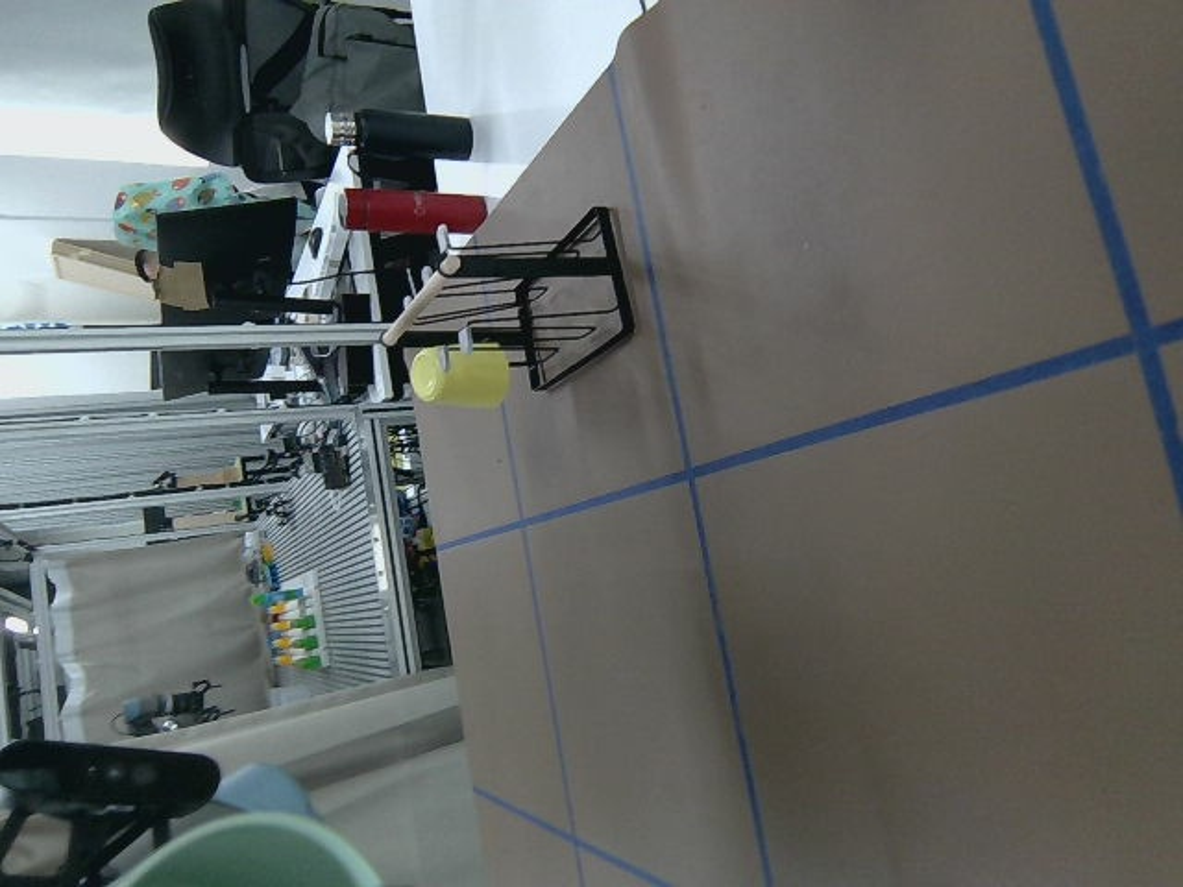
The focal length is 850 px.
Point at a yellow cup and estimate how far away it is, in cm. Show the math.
Location: (450, 377)
Edges: (411, 377), (509, 377)
Span in the image = 509 − 411 = 98 px
Physical span ≈ 10.3 cm
Depth = focal length × physical span ÷ span in the image = 850 × 10.3 ÷ 98 = 89.3 cm
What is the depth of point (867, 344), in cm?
55.8
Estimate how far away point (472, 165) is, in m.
1.417
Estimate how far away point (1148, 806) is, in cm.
42.2
